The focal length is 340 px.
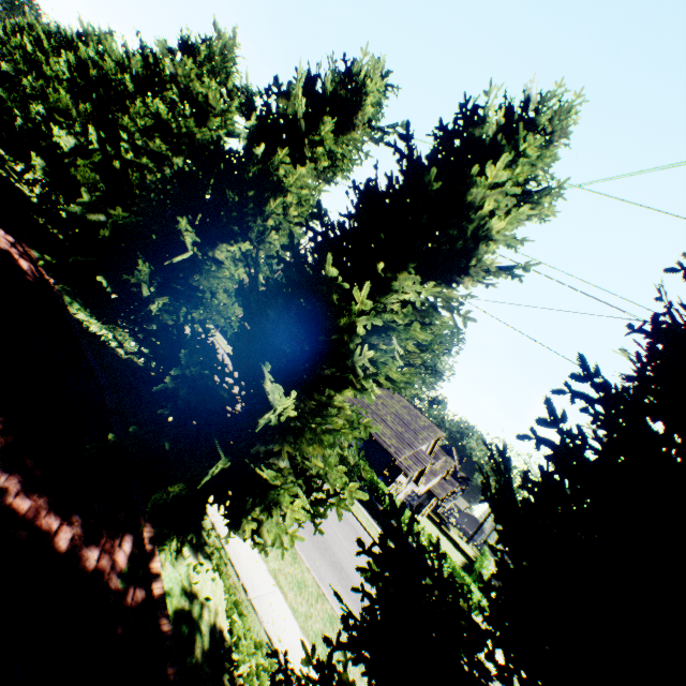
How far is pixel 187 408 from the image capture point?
500 centimetres

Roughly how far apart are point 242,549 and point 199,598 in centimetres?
298

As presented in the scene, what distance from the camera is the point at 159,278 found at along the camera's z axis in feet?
28.4

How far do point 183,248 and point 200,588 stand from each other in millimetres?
7857

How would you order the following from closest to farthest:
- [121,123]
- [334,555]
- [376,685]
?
[376,685], [334,555], [121,123]

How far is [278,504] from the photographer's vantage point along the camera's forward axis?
16.0 ft

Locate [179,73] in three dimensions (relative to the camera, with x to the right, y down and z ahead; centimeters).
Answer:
(-723, -1192, 1517)

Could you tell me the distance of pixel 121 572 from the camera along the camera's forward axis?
402 centimetres

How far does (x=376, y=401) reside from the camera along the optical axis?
29938 mm

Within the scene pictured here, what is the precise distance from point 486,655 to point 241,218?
9.70m

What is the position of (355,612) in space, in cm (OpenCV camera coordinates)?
(35, 756, 962)

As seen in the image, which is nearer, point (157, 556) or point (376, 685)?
point (376, 685)

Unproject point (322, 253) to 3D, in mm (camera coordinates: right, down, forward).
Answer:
(-381, -1630, 6246)

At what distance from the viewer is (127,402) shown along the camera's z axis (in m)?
4.63

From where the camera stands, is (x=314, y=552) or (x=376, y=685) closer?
(x=376, y=685)

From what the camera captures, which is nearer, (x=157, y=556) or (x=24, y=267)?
(x=157, y=556)

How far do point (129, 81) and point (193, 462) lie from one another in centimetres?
2359

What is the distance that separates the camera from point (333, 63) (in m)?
8.98

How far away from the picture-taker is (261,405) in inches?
251

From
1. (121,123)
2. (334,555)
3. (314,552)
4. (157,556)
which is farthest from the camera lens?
(121,123)

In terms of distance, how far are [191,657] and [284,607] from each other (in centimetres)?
353

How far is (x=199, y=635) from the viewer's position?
4.43 m

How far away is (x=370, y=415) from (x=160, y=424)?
23751mm
